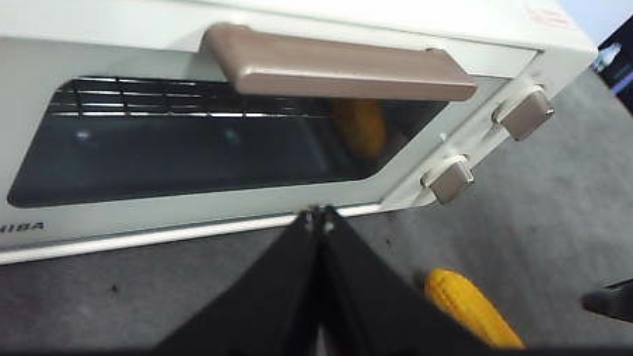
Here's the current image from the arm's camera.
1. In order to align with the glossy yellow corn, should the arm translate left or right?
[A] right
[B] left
A
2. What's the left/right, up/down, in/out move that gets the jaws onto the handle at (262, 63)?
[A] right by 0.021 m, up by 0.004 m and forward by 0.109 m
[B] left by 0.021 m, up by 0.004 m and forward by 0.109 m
B
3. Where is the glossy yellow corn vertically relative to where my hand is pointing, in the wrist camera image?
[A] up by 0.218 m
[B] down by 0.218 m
B
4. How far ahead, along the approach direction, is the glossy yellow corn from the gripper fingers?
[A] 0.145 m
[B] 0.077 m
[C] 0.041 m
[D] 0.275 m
D
